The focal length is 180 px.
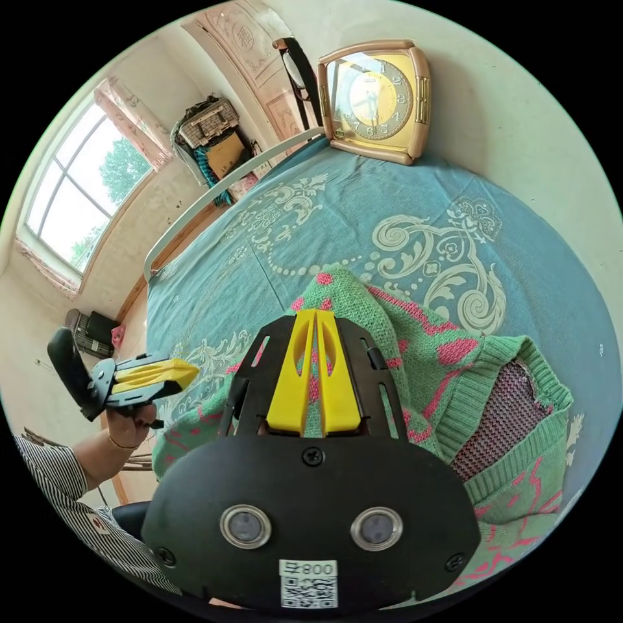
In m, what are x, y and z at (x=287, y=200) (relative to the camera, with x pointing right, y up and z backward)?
(-0.079, 0.344, -0.477)

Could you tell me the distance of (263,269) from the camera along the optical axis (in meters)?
0.39

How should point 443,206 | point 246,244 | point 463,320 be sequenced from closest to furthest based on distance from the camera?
point 463,320 → point 443,206 → point 246,244

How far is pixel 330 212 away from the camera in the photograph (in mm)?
389

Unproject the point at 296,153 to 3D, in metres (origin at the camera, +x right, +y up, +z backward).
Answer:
(-0.072, 0.658, -0.562)

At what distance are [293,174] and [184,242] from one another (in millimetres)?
2757

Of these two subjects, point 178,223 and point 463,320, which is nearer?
point 463,320

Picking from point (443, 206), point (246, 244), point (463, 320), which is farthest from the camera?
point (246, 244)

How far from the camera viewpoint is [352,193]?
391 millimetres

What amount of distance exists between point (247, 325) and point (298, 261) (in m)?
0.17

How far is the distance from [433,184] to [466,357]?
1.344 ft

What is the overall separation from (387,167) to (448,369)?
1.764 feet

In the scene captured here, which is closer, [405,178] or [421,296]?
[421,296]

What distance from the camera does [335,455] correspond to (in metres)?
0.04

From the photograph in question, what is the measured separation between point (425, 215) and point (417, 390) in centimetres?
32.9

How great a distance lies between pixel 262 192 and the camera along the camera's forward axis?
555 millimetres

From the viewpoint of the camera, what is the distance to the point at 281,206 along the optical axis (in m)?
0.47

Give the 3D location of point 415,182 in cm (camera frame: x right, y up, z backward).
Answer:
(25.1, 32.9, -33.7)

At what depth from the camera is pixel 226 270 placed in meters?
0.44

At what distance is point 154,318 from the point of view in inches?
19.63

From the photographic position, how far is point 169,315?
1.527 feet

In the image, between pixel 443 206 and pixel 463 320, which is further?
pixel 443 206

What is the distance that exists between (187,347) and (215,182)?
7.448 feet
